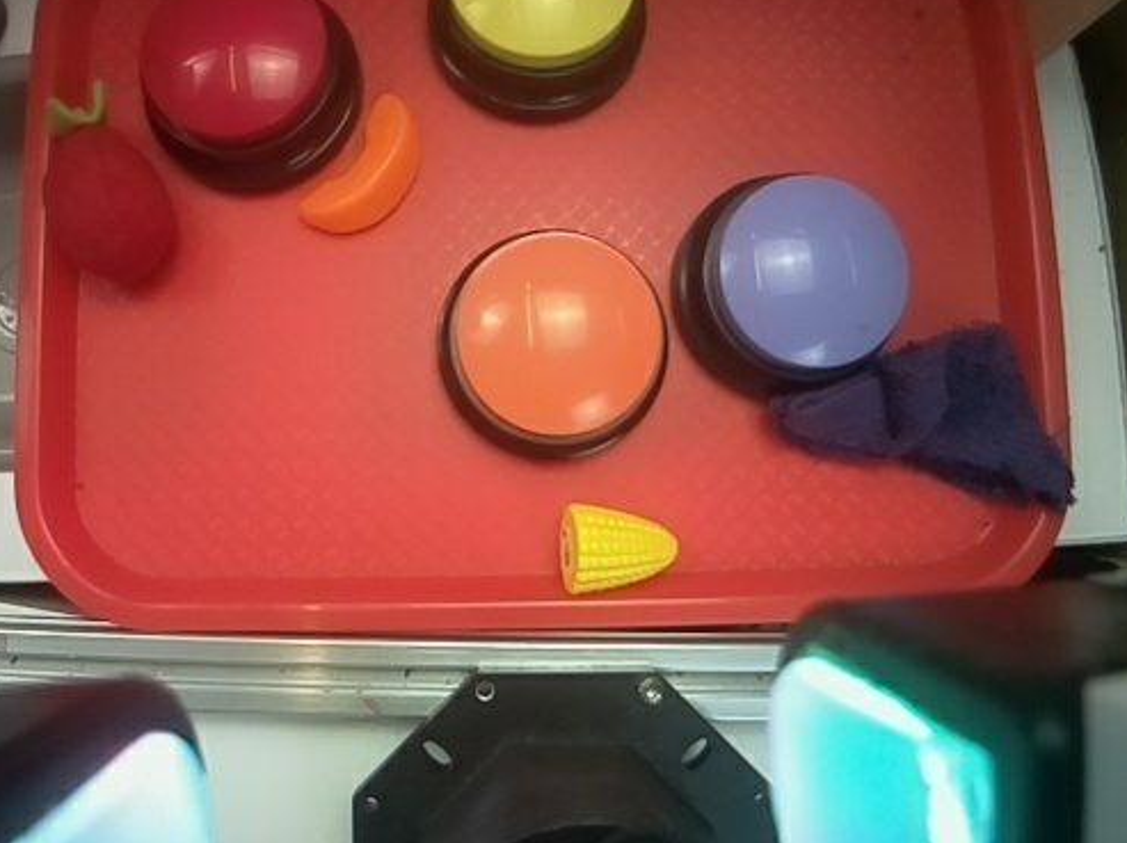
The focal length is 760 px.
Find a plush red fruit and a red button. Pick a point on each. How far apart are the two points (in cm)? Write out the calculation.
Plush red fruit: pixel (110, 204), depth ≈ 25.8 cm
Red button: pixel (245, 62), depth ≈ 26.3 cm
Offset across the image ≈ 6.9 cm
Depth offset = 26.3 - 25.8 = 0.5 cm
Straight-line distance = √(offset across the image² + depth offset²) = √(6.9² + 0.5²) = 6.9 cm
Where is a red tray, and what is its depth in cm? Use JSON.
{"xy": [261, 535], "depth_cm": 28.8}
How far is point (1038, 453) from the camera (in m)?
0.287
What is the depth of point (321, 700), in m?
0.284
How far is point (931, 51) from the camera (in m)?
0.308
